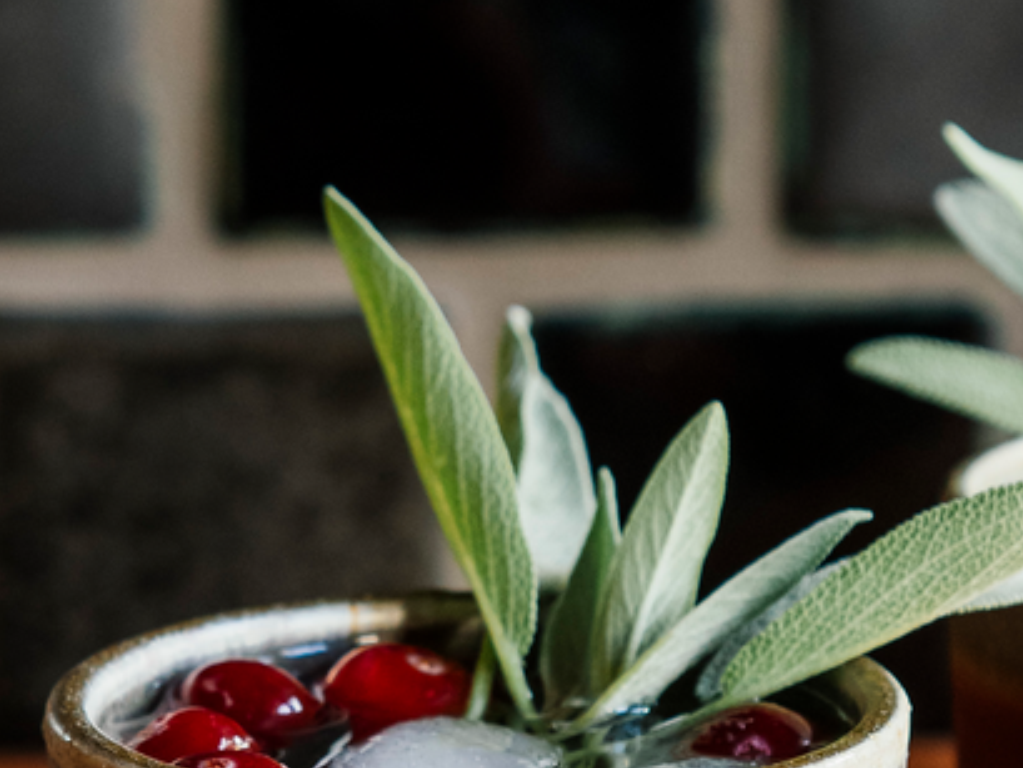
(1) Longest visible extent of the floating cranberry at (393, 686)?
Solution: 1.6 centimeters
